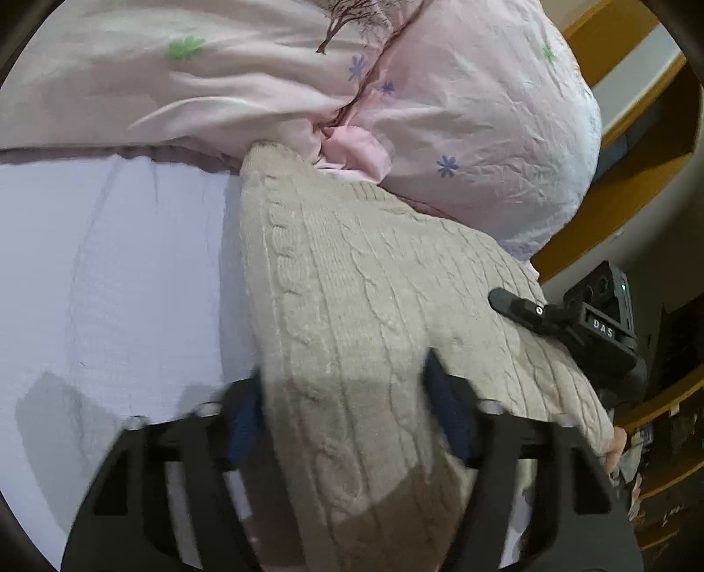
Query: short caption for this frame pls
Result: Gripper over knitwear on a bed
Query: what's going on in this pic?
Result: A black two-jaw gripper is over a beige cable-knit garment on a pale sheet, with pink printed bedding behind it and another gripper-like device at the right.
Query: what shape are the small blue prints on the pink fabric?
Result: They're shaped like little flowers or asterisks.
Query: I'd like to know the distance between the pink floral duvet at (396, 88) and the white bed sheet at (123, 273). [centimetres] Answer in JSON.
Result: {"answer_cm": 24.6}
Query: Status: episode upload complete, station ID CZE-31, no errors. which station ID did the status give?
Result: CZE-31
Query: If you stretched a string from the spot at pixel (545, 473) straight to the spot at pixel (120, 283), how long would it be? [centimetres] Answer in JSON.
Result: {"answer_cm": 18.1}
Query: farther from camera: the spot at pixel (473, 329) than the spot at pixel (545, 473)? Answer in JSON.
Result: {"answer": true}
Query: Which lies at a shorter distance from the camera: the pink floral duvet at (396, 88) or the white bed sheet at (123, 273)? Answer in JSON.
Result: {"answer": "white bed sheet"}
